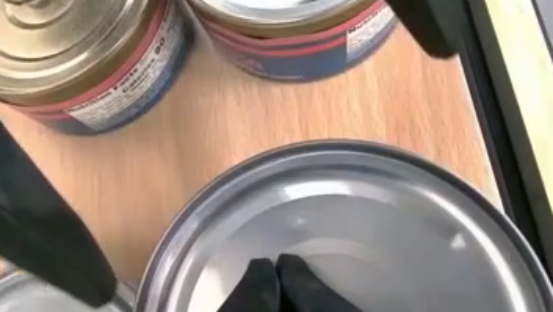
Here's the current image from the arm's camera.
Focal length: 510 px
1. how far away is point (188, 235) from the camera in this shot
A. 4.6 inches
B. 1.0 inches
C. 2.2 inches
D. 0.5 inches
A. 4.6 inches
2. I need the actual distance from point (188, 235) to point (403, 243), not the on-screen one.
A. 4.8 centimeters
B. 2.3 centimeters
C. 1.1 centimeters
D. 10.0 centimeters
A. 4.8 centimeters
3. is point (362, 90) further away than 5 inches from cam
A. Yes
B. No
A. Yes
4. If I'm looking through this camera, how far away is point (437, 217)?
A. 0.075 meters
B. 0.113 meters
B. 0.113 meters
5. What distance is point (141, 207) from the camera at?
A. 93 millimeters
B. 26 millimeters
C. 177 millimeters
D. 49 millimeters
C. 177 millimeters
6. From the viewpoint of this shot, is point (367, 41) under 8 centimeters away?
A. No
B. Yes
A. No
